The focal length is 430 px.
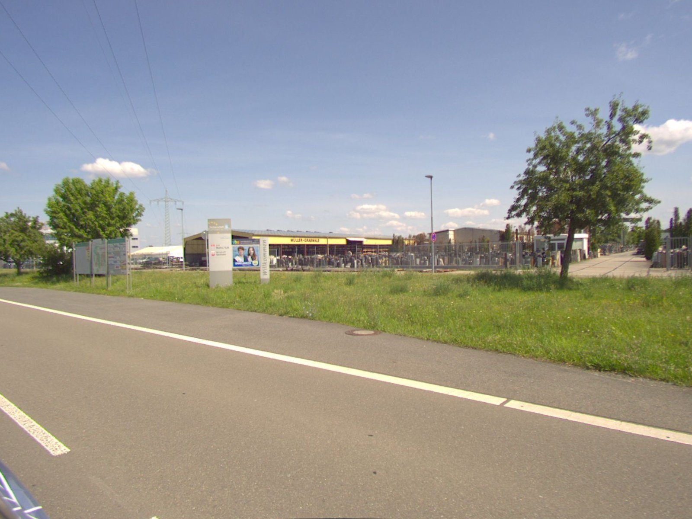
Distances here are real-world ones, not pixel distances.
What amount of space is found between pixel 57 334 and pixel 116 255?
13235 mm

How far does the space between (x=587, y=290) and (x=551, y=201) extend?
3.19 meters

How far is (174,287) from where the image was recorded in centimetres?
2119

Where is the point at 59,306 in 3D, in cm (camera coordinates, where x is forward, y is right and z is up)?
(1632, -1092, -175)

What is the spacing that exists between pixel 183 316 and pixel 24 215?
3598cm

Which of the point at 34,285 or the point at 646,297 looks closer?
the point at 646,297

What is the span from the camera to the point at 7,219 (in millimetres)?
37713

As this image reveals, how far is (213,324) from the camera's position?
1089cm

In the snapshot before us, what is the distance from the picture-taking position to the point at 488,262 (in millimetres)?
32340

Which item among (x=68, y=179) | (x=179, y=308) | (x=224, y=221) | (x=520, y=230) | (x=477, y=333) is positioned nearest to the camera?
(x=477, y=333)

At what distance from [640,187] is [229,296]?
14.2 meters

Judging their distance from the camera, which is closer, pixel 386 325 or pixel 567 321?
pixel 567 321

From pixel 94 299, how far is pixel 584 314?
19.6 meters

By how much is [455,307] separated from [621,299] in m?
4.15

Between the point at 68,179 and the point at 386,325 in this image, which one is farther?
the point at 68,179

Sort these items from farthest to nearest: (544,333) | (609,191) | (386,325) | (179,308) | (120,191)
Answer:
(120,191) → (179,308) → (609,191) → (386,325) → (544,333)

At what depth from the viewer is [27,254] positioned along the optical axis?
3698 centimetres

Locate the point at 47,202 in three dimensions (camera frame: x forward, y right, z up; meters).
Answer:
(29.63, -20.71, 3.84)

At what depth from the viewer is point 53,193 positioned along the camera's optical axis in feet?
96.7

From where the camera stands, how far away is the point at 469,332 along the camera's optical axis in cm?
910

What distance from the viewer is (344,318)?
11.0 m

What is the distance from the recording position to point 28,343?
8427 millimetres

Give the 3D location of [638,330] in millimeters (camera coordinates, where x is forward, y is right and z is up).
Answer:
(7695, 5154, -1220)
